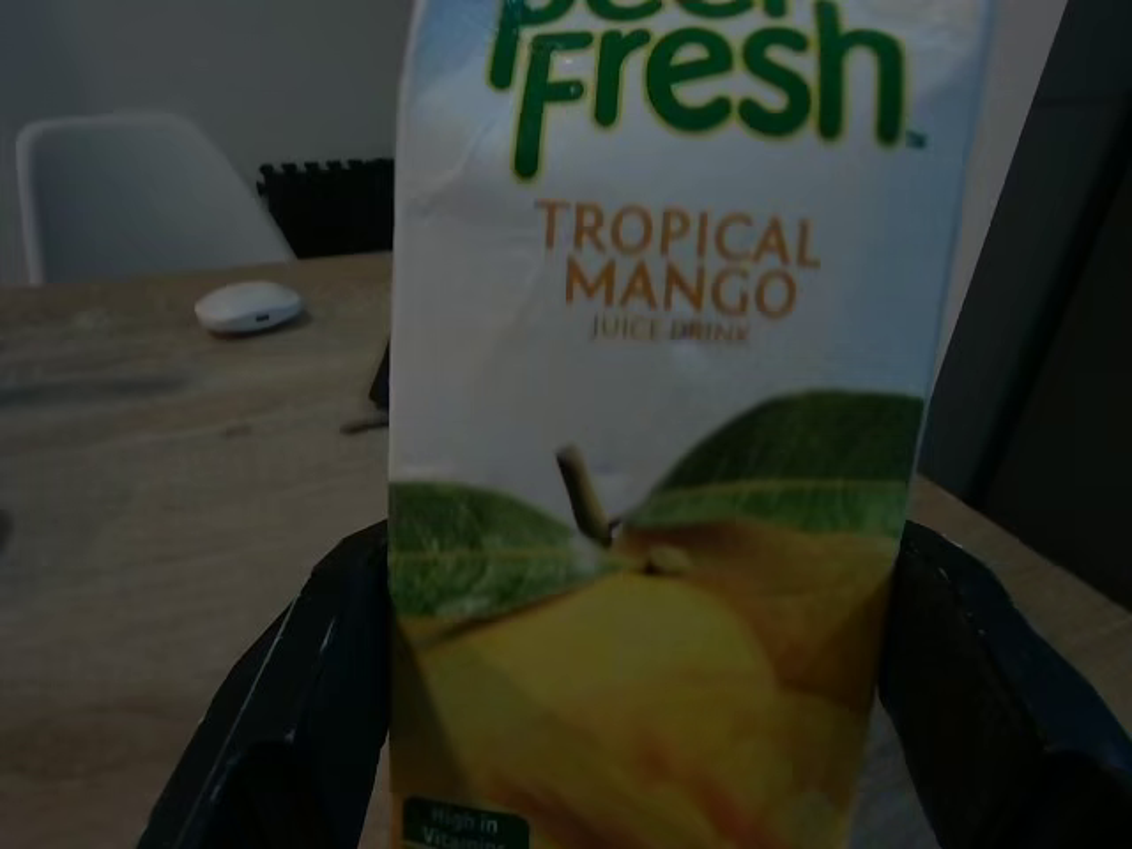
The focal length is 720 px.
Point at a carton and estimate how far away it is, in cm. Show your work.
Location: (655, 444)
Opposite edges: (389, 416), (921, 430)
Span in pixels = √((921 - 389)² + (430 - 416)²) = 532 px
True span ≈ 5.8 cm
Distance = focal length × true span / span in pixels = 720 × 5.8 / 532 = 7.8 cm
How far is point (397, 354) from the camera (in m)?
0.078
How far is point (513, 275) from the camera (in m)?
0.075
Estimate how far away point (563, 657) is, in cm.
8.1
